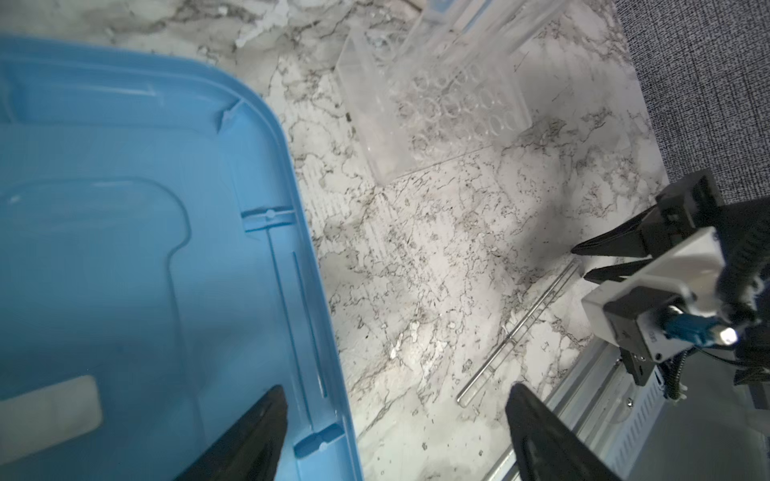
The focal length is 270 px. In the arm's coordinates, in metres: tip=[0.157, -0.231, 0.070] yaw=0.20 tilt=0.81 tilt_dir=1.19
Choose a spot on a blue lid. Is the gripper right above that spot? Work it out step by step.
Blue lid: at (124, 249)
Where the gripper would land: (346, 372)
Offset right in the image ≈ -0.091 m
Offset up in the image ≈ 0.052 m
Image right, in the arm's axes = (cos(yaw), sin(yaw)) = (cos(0.20), sin(0.20)) = (0.980, 0.199)
Image up, in the arm's axes = (-sin(yaw), cos(yaw)) = (-0.199, 0.980)
Move = offset right × image right + offset up × image up = -0.091 × (0.980, 0.199) + 0.052 × (-0.199, 0.980) = (-0.100, 0.033) m
Goal = tip + move = (0.157, -0.231) + (-0.100, 0.033) = (0.057, -0.198) m
Distance to move = √((-0.100)² + 0.033²) = 0.105 m
Lined up (within 0.02 m)? 0.105 ≥ 0.02, so no
